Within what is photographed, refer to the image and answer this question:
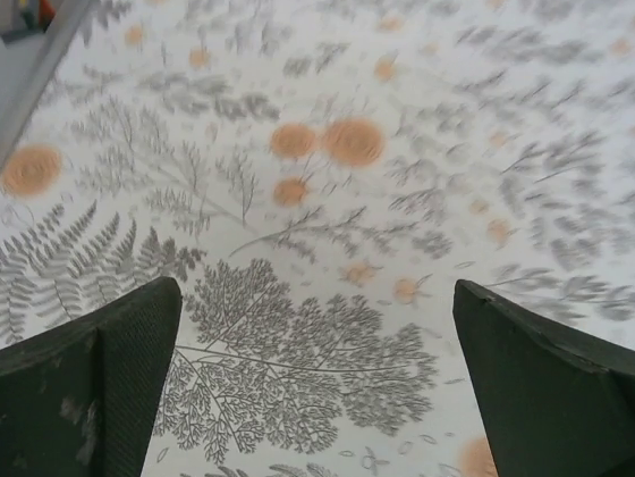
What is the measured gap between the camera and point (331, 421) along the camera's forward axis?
0.229m

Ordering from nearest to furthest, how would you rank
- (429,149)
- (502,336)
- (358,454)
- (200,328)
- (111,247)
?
1. (502,336)
2. (358,454)
3. (200,328)
4. (111,247)
5. (429,149)

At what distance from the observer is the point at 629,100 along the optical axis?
0.308 m

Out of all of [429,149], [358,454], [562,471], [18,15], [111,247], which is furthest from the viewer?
[18,15]

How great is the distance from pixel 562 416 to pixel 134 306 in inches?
3.91

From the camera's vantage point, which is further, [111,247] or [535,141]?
[535,141]

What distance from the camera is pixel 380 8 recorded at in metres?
0.349

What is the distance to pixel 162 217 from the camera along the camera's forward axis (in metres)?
0.278

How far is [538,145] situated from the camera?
11.59 inches

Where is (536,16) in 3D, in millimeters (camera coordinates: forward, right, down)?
(342, 171, -173)

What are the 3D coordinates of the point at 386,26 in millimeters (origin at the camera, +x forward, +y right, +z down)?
(341, 53, -164)

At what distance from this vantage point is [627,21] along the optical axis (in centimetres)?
33.9

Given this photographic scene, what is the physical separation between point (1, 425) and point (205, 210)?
0.219 metres

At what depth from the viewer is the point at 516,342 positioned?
101 millimetres

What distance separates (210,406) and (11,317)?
130 mm

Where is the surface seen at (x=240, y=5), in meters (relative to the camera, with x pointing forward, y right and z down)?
(0.354, -0.062, -0.189)

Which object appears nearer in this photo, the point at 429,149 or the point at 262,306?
the point at 262,306

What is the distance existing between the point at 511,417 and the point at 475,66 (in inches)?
11.21

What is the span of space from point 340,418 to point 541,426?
0.153m

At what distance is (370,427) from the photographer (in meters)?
0.228

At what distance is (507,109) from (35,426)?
12.52 inches

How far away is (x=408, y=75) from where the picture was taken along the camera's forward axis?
1.052ft

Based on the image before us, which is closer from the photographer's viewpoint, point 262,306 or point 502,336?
point 502,336
